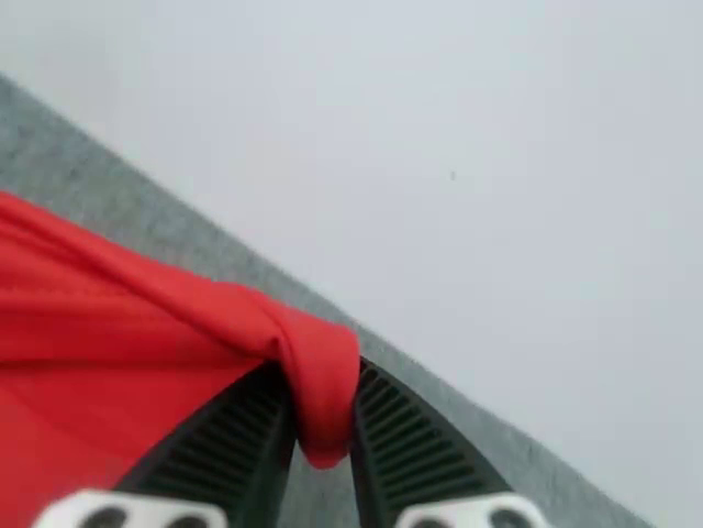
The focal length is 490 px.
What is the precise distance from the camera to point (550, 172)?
1.052 ft

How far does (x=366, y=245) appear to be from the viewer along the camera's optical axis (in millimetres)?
344

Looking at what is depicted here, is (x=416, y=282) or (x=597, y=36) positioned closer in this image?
(x=597, y=36)

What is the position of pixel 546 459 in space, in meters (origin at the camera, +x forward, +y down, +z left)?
(0.401, 0.157, -0.149)

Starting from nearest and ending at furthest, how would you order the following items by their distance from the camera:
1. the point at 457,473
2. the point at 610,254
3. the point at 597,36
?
the point at 457,473 < the point at 597,36 < the point at 610,254

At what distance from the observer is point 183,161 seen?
31.5cm

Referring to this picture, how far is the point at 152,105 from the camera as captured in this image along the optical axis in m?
0.304

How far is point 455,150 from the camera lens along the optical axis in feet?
1.043

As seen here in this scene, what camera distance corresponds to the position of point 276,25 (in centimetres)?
29.1

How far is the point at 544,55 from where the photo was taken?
0.953ft

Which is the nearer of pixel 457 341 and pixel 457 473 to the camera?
pixel 457 473

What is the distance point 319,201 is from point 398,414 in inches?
9.62

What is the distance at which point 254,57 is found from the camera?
0.299 metres

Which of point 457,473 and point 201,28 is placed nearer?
point 457,473

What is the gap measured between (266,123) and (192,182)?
0.060 meters

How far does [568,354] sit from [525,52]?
0.222 m

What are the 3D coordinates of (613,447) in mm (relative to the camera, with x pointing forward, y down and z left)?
(424, 156, -215)

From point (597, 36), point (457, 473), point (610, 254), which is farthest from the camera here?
point (610, 254)

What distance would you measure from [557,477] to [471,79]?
12.26 inches

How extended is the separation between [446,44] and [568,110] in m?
0.085

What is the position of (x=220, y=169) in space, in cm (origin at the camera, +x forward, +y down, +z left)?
(31.9, -6.1, 9.1)

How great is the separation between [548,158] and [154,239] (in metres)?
0.247

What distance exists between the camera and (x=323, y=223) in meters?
0.336
